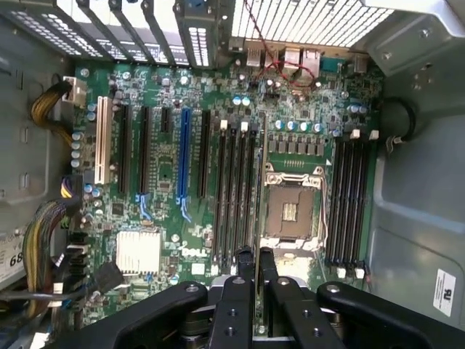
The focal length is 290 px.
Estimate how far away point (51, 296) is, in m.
0.224
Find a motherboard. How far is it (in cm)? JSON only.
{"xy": [200, 165], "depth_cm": 29.2}
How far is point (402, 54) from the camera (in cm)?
21.9
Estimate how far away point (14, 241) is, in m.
0.230
